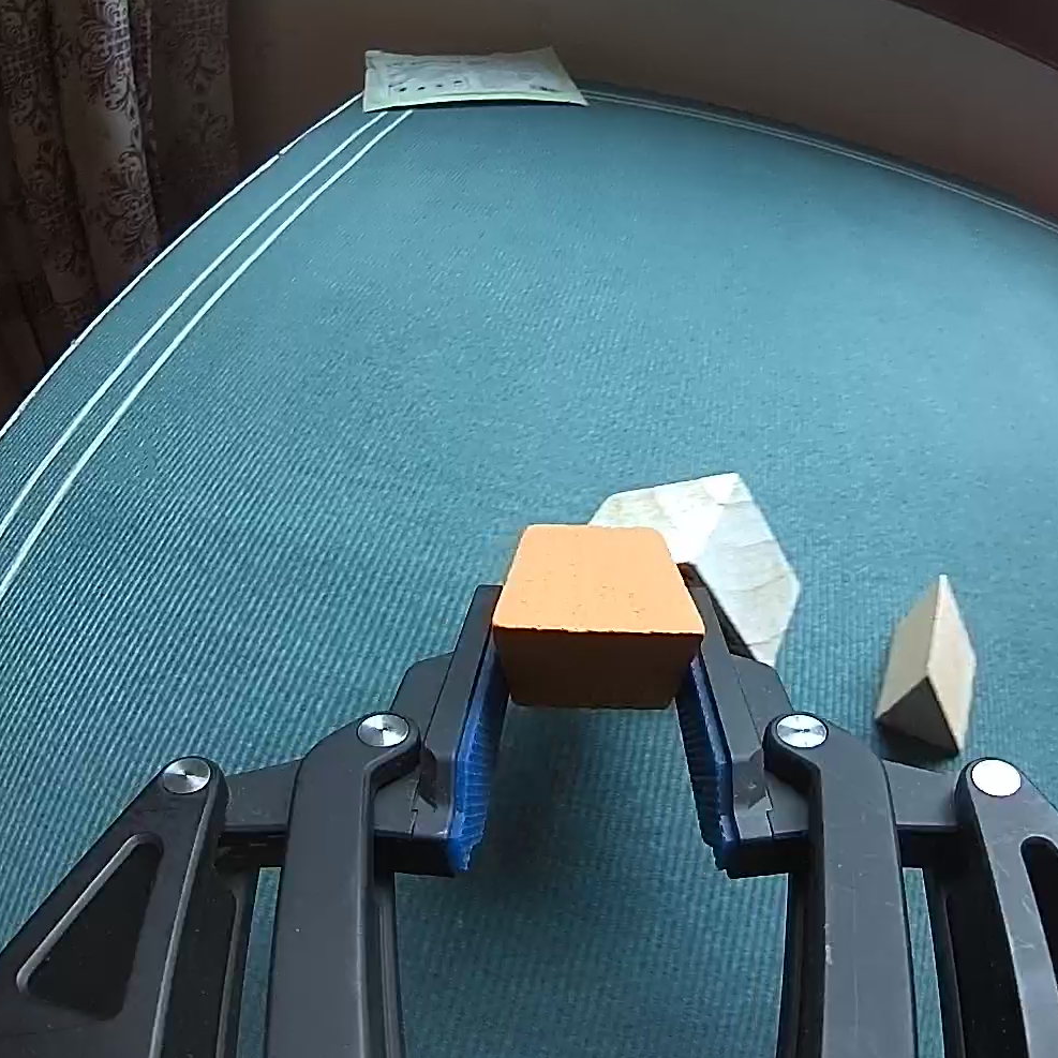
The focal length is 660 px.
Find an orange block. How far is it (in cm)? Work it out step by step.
Location: (594, 623)
Edge pixels: (493, 615), (700, 617)
Size in pixels = sqrt((700 - 493)^2 + (617 - 615)^2) = 207 px
Actual size ≈ 3.0 cm
Depth = focal length * actual size / size in pixels = 660 * 3.0 / 207 = 9.6 cm
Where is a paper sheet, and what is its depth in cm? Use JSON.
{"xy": [398, 80], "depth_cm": 38.8}
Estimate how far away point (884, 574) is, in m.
0.173
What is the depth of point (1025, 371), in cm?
25.9
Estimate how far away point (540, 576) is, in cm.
10.6
